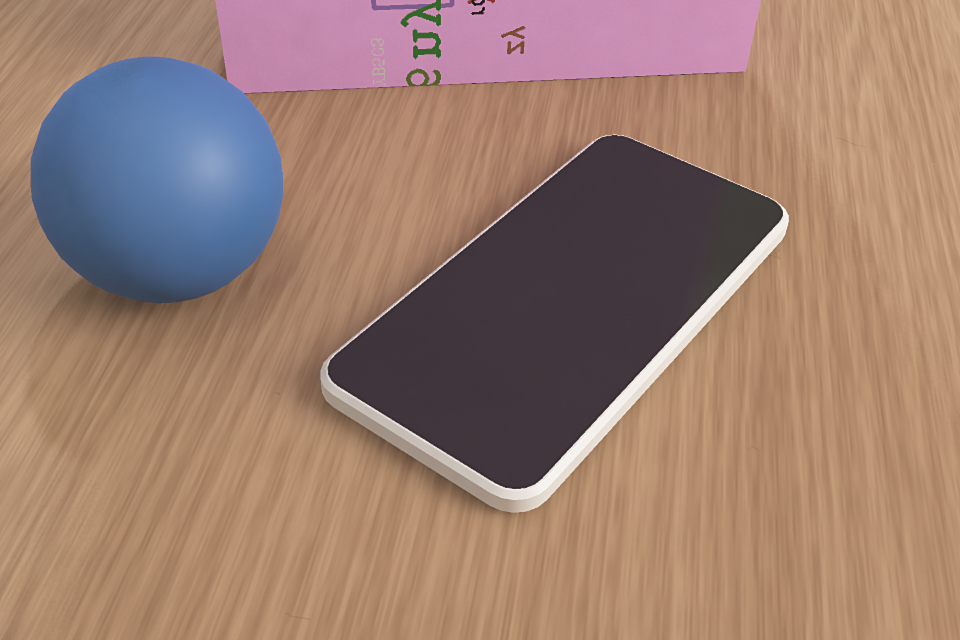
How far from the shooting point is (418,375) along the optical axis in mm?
297

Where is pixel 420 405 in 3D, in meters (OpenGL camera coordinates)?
(-0.015, -0.022, -0.289)

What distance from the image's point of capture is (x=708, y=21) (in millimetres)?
406

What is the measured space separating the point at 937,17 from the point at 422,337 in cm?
28.0

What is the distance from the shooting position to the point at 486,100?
0.406 metres

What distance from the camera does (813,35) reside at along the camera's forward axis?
445 millimetres

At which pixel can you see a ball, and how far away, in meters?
(156,179), 0.281 meters

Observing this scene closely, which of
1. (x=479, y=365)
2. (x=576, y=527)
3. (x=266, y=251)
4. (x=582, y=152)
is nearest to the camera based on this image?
(x=576, y=527)

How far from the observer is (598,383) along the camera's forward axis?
296 millimetres

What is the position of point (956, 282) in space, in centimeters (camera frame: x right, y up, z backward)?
(14.3, 1.1, -34.1)

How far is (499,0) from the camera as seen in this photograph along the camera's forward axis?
1.283 ft

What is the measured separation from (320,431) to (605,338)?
0.080m

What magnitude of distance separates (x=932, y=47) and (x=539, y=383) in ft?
0.811

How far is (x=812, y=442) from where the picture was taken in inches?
11.59

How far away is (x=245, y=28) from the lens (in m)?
0.387

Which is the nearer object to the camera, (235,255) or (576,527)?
(576,527)

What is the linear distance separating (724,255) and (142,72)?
0.170 metres

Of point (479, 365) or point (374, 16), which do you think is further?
point (374, 16)
